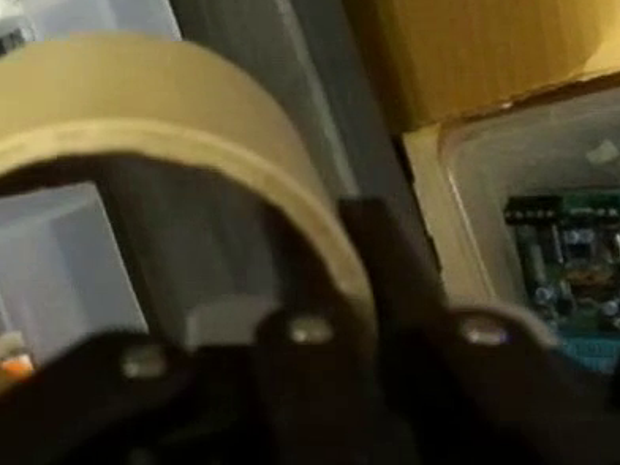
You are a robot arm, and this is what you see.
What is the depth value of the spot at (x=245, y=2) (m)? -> 0.321 meters
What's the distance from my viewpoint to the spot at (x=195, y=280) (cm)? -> 36.2 centimeters
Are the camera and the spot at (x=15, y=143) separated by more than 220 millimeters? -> no
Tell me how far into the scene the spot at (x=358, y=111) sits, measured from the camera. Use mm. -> 328 millimeters
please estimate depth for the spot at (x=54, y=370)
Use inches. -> 4.6 inches
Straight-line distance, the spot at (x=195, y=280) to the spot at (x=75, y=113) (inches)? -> 8.7 inches
